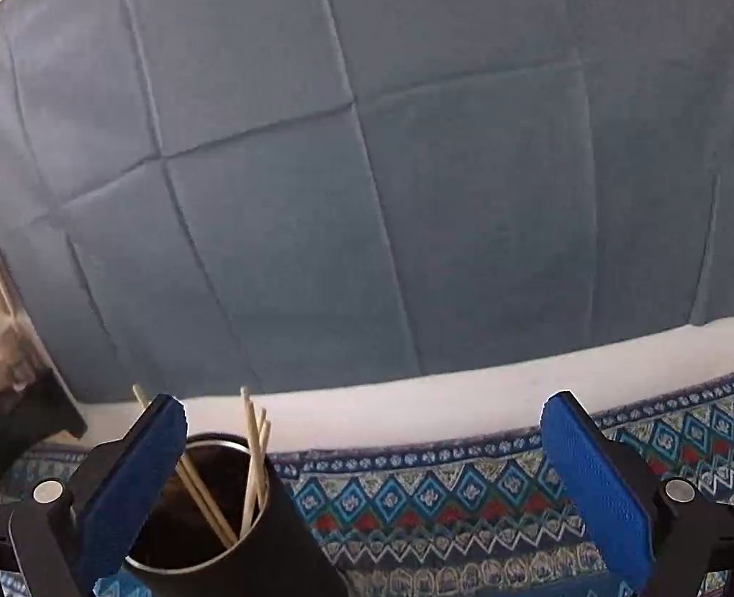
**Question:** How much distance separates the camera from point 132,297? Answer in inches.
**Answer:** 19.8 inches.

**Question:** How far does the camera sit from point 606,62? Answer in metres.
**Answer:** 0.320 metres.

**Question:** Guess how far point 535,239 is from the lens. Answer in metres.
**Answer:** 0.410 metres.

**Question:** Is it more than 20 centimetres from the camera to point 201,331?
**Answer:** Yes.

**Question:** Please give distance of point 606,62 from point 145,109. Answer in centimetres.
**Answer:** 46.0 centimetres.

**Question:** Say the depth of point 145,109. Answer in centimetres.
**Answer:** 39.1 centimetres.

